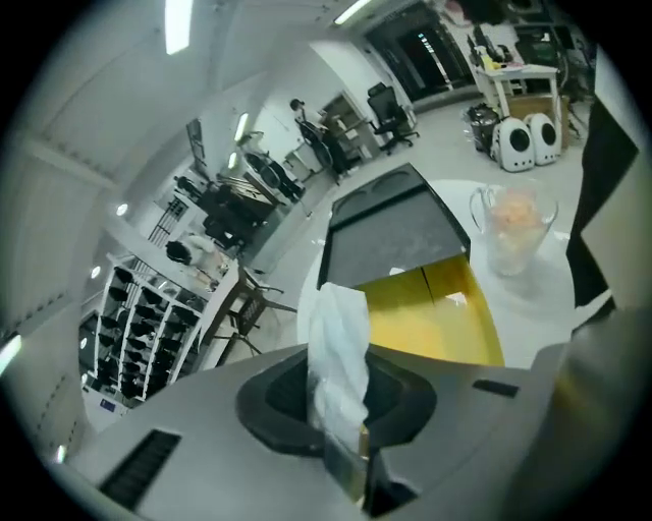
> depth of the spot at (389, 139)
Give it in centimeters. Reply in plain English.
The distance from the camera to the spot at (389, 139) is 205.2 centimeters.
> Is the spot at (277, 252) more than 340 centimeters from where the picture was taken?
Nope
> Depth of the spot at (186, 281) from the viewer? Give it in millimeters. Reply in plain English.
In camera coordinates, the spot at (186, 281) has a depth of 1665 millimeters.
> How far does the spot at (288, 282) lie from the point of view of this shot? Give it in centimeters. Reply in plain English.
From where the picture was taken, the spot at (288, 282) is about 184.1 centimeters away.
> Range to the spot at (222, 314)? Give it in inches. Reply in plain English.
The depth of the spot at (222, 314) is 34.8 inches.
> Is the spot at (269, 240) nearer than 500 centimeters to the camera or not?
Yep
